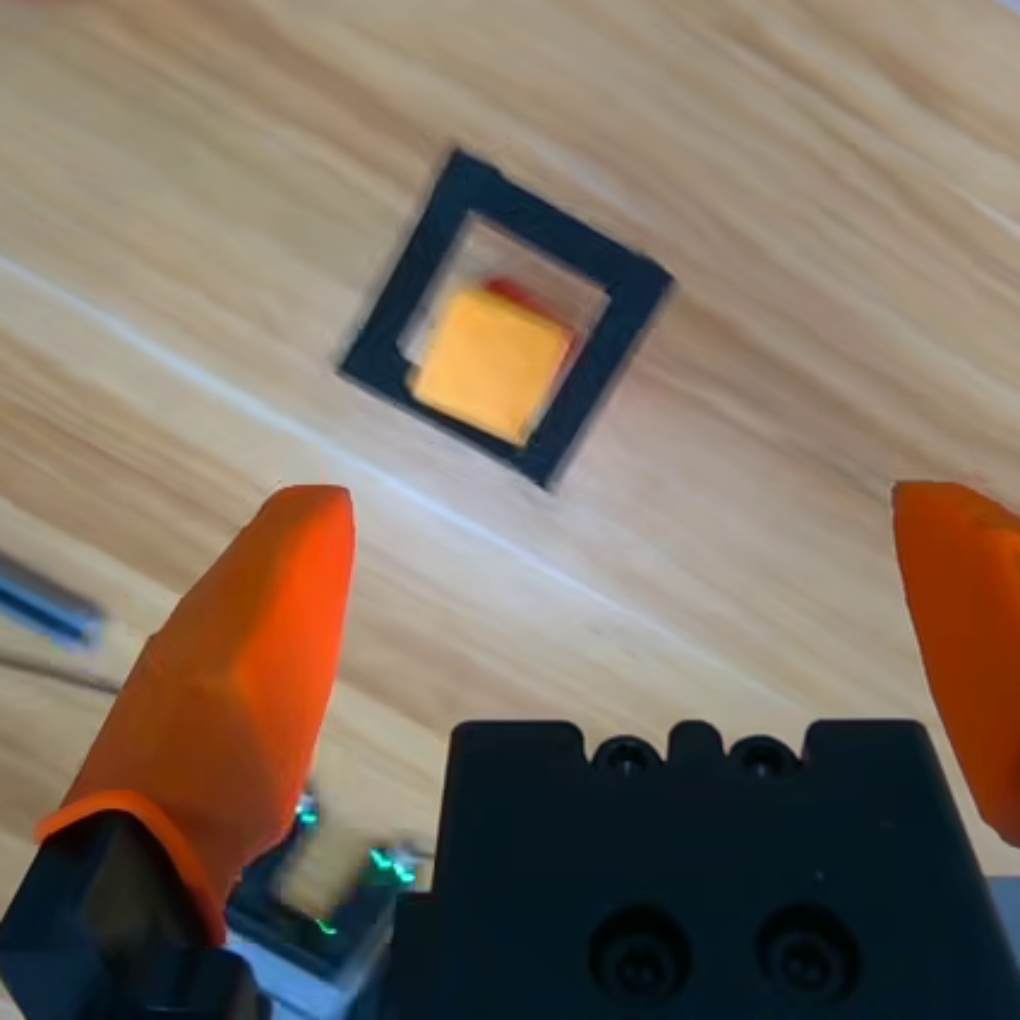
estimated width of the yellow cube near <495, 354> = 4.2 cm.
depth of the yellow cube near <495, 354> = 30.5 cm.
